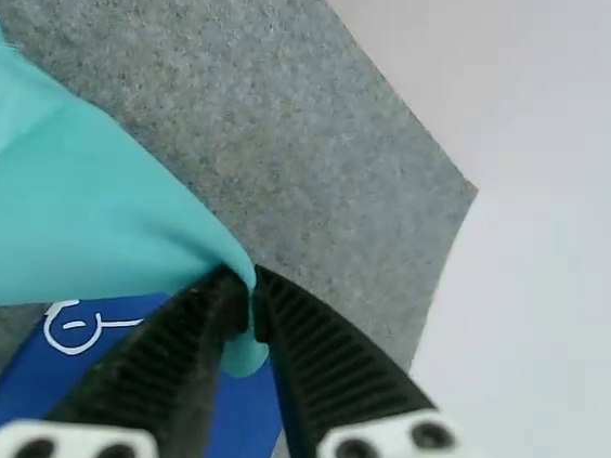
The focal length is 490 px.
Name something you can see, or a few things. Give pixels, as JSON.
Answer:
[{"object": "teal shirt", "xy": [42, 210]}]

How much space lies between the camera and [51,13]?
25.7 centimetres

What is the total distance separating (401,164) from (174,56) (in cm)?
25.7

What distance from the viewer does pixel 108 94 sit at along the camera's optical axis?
281 mm

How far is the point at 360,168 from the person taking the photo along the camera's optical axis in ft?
1.462

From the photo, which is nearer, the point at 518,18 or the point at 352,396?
the point at 352,396

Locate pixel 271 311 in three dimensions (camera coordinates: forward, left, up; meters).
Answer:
(0.121, 0.008, -0.020)

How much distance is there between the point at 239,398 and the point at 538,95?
52.5 cm

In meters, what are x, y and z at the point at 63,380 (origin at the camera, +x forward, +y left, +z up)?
(0.251, 0.124, -0.078)

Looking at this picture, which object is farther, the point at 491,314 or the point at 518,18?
the point at 518,18

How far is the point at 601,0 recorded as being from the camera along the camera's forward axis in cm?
61.7

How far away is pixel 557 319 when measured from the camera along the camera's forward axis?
0.485 meters

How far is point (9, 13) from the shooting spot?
0.797 feet

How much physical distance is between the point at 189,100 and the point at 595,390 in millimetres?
412

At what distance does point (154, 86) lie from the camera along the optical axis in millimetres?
300

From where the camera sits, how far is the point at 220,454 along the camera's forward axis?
0.304 m

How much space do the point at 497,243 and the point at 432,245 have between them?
81mm

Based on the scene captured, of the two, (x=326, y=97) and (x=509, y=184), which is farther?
(x=509, y=184)
